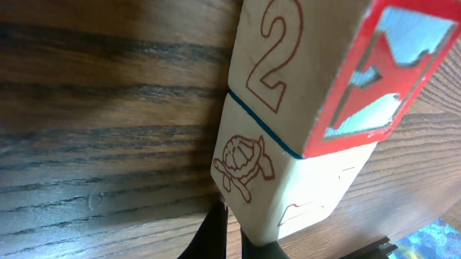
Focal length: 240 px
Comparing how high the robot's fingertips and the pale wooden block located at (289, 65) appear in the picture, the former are lower.
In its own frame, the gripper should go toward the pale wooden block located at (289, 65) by 0.5 inches right and 2.5 inches up.
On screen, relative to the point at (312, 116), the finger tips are lower.
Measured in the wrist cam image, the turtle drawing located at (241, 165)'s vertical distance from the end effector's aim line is 1.4 inches up.
